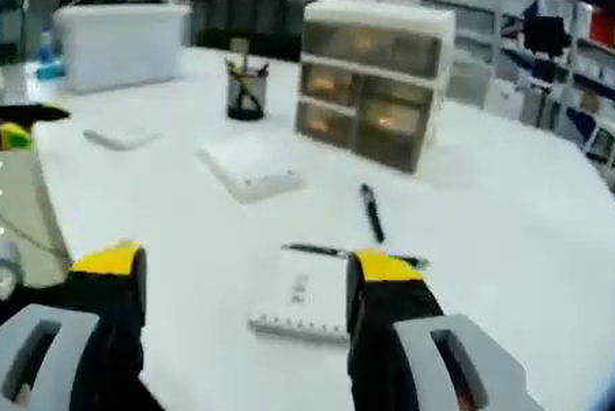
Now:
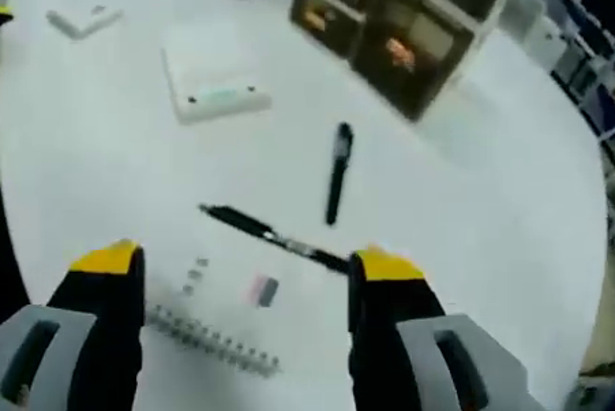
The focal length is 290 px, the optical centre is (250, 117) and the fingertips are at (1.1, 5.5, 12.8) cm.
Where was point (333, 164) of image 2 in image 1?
[366, 208]
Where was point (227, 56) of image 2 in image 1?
[261, 156]
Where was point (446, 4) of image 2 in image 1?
[408, 78]
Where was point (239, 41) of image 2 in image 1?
[266, 145]
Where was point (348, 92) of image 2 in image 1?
[358, 167]
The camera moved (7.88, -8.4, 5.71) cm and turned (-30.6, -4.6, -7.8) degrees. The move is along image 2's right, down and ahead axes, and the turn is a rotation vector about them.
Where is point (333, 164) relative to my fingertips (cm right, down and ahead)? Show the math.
Match in image 1: (366, 208)
Lens distortion: too large to triangulate
Depth by eye: about 25.2 cm
Right of the camera: about 7.5 cm
Down from the camera: about 4.2 cm
Offset = (right, down, depth) - fingertips = (7.5, 4.2, 25.2) - (1.1, 5.5, 12.8) = (6.4, -1.3, 12.4) cm
Would the fingertips close on that exact spot? no
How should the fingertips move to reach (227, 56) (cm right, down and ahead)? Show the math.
Match in image 1: (261, 156)
Lens distortion: small
Without the rotation = (261, 156) rotated by (30.6, 4.6, 7.8) degrees = (292, -3)
Disparity in x = 292 - 227 = 65 px
Pixels from centre = 292 - 250 = 42 px
Depth = (focal length * move right - pixels from centre * move ahead) / disparity = (290 * 7.88 - 42 * 5.71) / 65 = (2285.2 - 239.82) / 65 = 2045.38 / 65 = 31.5 cm
Right of the camera = (x - centre x) * depth / focal length = (227 - 250) * 31.5 / 290 = -2.5 cm
Down from the camera = (y - centre y) * depth / focal length = (56 - 117) * 31.5 / 290 = -6.6 cm
Offset = (right, down, depth) - fingertips = (-2.5, -6.6, 31.5) - (1.1, 5.5, 12.8) = (-3.6, -12.1, 18.7) cm
Would the fingertips close on that exact spot? no
